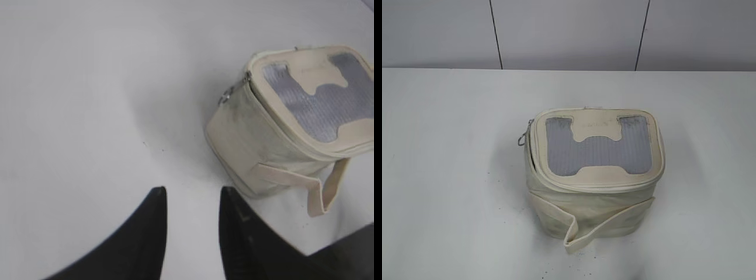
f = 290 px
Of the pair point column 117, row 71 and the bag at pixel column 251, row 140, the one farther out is point column 117, row 71.
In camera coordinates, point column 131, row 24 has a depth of 51.9cm.
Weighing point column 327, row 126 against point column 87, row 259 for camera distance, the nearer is point column 87, row 259.
